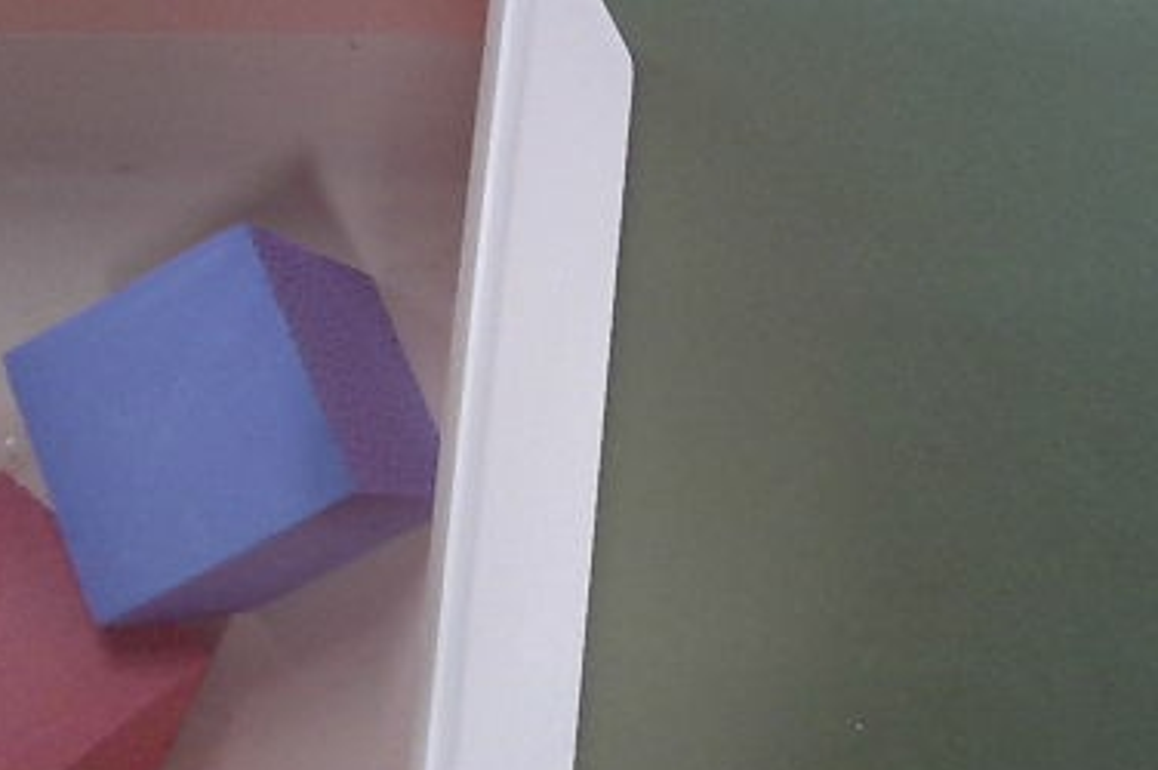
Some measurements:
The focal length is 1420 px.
Scanning the photo from its right edge to its left, does the centre come before or after the small purple foam cube @ (x=232, y=426)? Answer: before
Sorting the image centre and the small purple foam cube @ (x=232, y=426) by x ascending, which comes first, the object or the centre? Answer: the object
